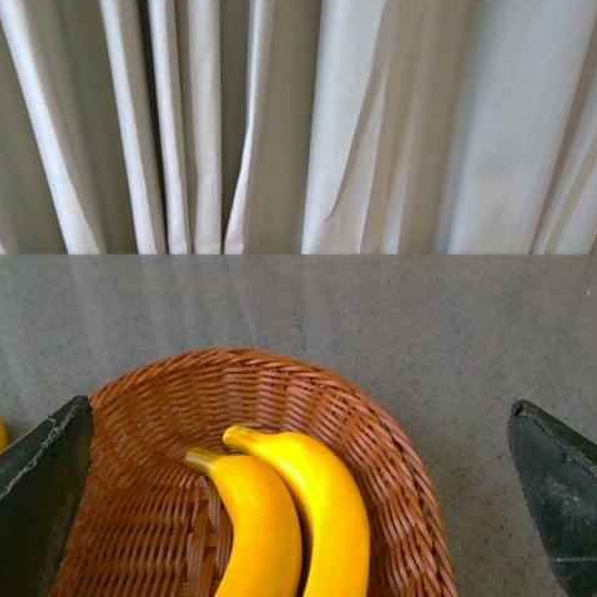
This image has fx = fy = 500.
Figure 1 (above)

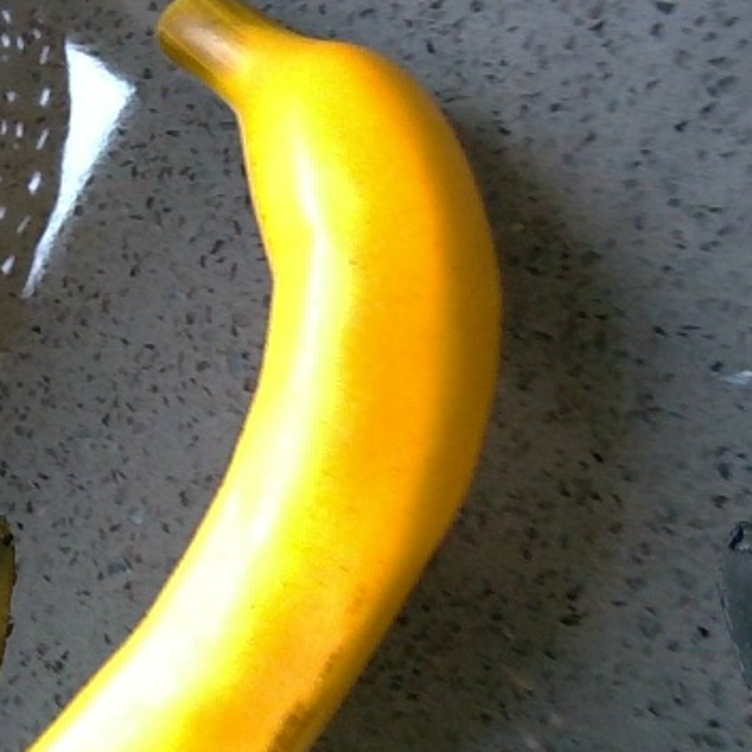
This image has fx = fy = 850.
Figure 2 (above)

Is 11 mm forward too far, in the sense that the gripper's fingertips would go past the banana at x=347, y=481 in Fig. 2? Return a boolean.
False

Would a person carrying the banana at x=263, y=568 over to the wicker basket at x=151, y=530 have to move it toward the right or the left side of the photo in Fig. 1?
Left

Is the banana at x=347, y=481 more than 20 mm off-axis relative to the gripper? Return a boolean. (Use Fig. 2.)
False

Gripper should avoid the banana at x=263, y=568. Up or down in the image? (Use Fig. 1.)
Up

